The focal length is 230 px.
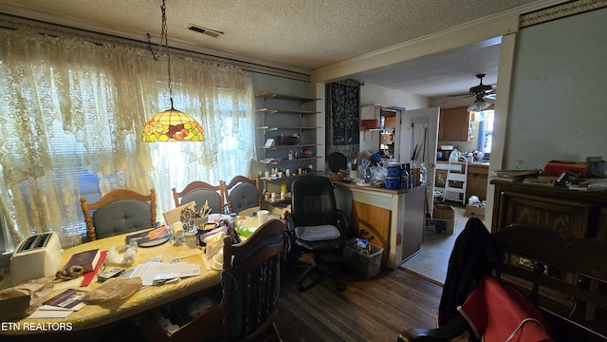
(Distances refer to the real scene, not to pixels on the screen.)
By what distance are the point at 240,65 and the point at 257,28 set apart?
0.81 metres

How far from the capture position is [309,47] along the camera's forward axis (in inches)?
101

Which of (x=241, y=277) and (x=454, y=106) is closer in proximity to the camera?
(x=241, y=277)

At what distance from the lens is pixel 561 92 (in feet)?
5.57

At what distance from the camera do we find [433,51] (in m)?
2.31

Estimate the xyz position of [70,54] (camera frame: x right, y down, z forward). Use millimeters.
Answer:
(-1853, -925, 1837)

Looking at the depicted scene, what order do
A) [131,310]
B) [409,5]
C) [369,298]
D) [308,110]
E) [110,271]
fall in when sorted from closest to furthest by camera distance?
[131,310], [110,271], [409,5], [369,298], [308,110]

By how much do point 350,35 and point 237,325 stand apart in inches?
98.7

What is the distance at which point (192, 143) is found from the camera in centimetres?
244

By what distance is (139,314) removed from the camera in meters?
1.13

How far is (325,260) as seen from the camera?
104 inches

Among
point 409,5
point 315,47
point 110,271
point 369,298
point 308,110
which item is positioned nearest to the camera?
point 110,271

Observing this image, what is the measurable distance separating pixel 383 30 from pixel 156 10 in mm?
1931

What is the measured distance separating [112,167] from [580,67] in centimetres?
375

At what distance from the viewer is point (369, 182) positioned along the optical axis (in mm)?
2896

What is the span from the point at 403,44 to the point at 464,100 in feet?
13.2

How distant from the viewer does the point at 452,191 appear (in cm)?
501

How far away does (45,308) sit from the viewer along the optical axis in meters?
1.02

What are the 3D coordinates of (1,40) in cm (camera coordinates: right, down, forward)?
(-212, -91, 162)

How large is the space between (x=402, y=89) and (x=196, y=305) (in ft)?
16.8

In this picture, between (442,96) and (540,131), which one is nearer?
(540,131)

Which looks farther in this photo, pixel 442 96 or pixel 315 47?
pixel 442 96

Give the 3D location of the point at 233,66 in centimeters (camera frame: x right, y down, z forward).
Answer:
(-82, -122, 271)
